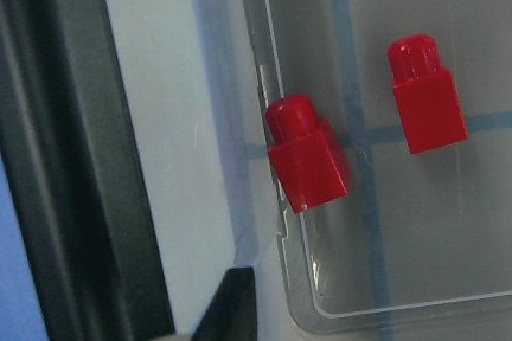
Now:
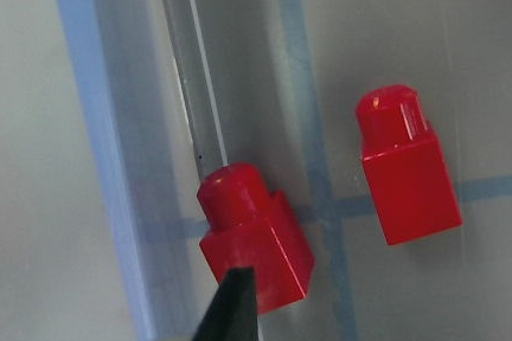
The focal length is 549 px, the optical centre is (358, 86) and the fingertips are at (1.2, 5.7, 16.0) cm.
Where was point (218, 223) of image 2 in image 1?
[280, 137]
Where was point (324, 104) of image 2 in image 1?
[360, 53]
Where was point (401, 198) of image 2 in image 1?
[421, 116]
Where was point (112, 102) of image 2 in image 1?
[204, 43]
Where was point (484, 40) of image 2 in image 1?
[485, 4]
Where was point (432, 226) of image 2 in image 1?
[445, 140]
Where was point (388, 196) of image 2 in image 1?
[413, 114]
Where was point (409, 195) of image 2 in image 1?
[428, 114]
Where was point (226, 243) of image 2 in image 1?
[287, 151]
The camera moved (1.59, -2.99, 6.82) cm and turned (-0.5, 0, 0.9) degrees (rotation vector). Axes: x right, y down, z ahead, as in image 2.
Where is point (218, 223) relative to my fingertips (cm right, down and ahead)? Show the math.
Same point in image 1: (280, 137)
Lens distortion: small
With the camera's turn undone = (280, 137) rotated by (0.5, 0, -0.9) degrees = (281, 133)
Disparity in y = 133 - 223 = -90 px
Pixels from centre = 133 - 86 = 47 px
Depth = (focal length * move down - pixels from centre * move ahead) / disparity = (549 * (-2.99) - 47 * 6.82) / (-90) = (-1641.51 - 320.54) / (-90) = -1962.05 / (-90) = 21.8 cm
Right of the camera = (x - centre x) * depth / focal length = (218 - 358) * 21.8 / 549 = -5.6 cm
Down from the camera = (y - centre y) * depth / focal length = (223 - 86) * 21.8 / 549 = 5.4 cm
From the fingertips = (right, down, depth) - fingertips = (-5.6, 5.4, 21.8) - (1.2, 5.7, 16.0) = (-6.8, -0.3, 5.8) cm
If I closed now, would that point be between the fingertips? no
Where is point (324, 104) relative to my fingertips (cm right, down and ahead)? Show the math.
Same point in image 1: (360, 53)
Lens distortion: small
With the camera's turn undone = (360, 53) rotated by (0.5, 0, -0.9) degrees = (359, 48)
Disparity in y = 48 - 104 = -56 px
Pixels from centre = 48 - 86 = -38 px
Depth = (focal length * move down - pixels from centre * move ahead) / disparity = (549 * (-2.99) - (-38) * 6.82) / (-56) = (-1641.51 - (-259.16)) / (-56) = -1382.35 / (-56) = 24.7 cm
Right of the camera = (x - centre x) * depth / focal length = (324 - 358) * 24.7 / 549 = -1.5 cm
Down from the camera = (y - centre y) * depth / focal length = (104 - 86) * 24.7 / 549 = 0.8 cm
From the fingertips = (right, down, depth) - fingertips = (-1.5, 0.8, 24.7) - (1.2, 5.7, 16.0) = (-2.7, -4.9, 8.7) cm
If I closed now, would that point be between the fingertips? no
